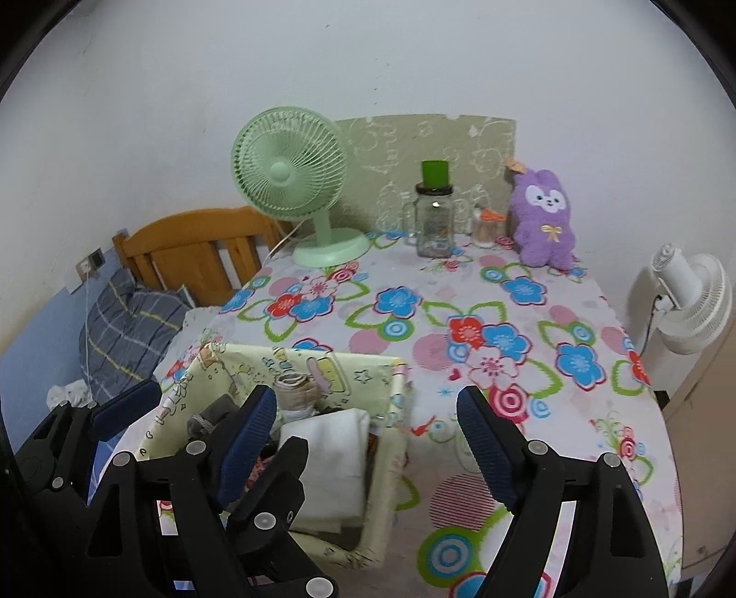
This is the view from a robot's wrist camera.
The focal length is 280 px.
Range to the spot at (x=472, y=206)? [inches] approximately 23.2 inches
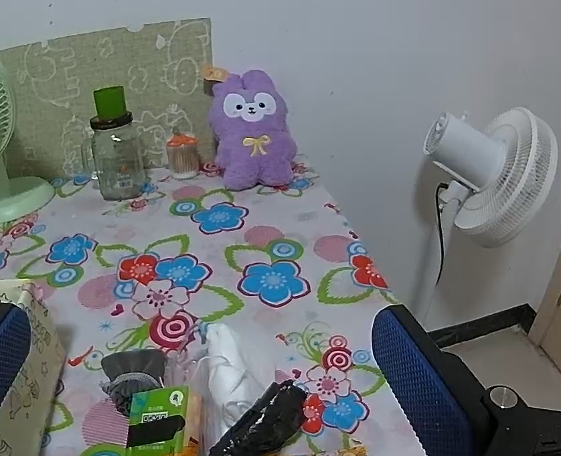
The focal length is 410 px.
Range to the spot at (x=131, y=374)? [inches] approximately 11.9 inches
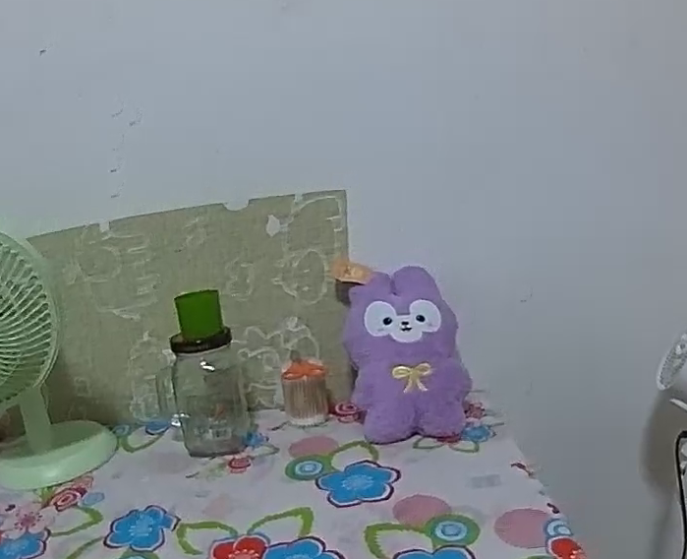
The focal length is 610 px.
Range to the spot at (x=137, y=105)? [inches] approximately 29.6 inches
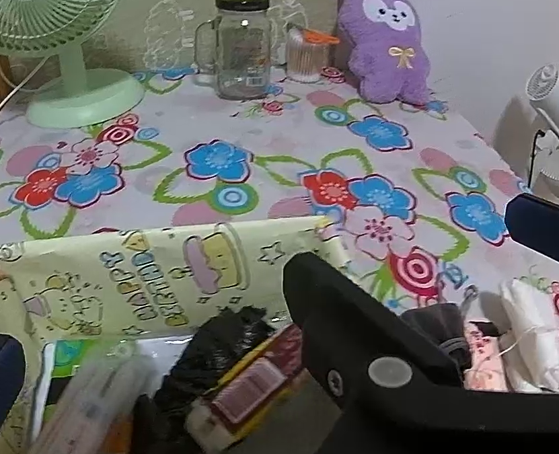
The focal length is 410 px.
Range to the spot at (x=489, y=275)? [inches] approximately 13.7 inches
